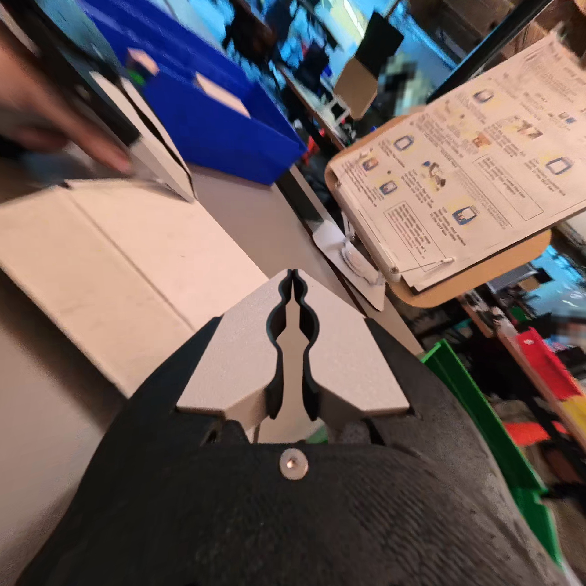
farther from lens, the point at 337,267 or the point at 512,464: the point at 337,267
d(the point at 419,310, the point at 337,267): 293.3 cm
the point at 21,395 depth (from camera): 13.9 cm
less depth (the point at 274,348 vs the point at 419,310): the point at 274,348
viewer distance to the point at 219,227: 24.8 cm
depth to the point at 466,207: 39.6 cm
